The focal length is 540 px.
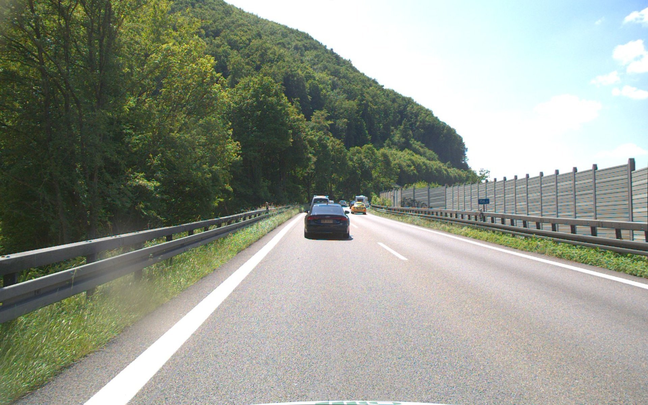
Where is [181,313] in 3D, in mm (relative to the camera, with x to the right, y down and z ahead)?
(-2018, 1483, 7429)

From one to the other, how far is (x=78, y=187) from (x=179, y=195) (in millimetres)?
9326

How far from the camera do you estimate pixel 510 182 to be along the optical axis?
118 ft

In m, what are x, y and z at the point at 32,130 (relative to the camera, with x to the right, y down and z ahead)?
(-10.31, -2.29, 18.95)

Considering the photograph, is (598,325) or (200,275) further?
(200,275)

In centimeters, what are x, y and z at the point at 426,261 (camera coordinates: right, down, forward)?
(261, 159, 1468)

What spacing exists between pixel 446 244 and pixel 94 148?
13011 millimetres

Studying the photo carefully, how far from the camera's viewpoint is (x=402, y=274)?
38.9ft

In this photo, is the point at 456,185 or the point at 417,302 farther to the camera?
the point at 456,185

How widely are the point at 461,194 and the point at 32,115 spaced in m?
36.6

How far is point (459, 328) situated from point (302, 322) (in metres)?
1.96

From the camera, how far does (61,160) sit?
17435 millimetres

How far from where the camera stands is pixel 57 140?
17227mm

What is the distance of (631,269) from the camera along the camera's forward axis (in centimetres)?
1260

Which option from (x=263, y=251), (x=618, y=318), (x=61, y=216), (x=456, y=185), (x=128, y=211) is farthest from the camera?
(x=456, y=185)

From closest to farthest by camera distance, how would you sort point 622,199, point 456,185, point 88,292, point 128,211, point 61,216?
point 88,292
point 61,216
point 128,211
point 622,199
point 456,185

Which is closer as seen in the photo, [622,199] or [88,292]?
[88,292]

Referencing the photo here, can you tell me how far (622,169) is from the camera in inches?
894

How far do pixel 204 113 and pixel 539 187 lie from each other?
1947 centimetres

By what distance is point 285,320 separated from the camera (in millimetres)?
7081

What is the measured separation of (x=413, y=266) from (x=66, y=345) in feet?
30.9

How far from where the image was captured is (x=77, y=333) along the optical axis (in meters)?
5.43

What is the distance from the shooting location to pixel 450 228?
29.7m
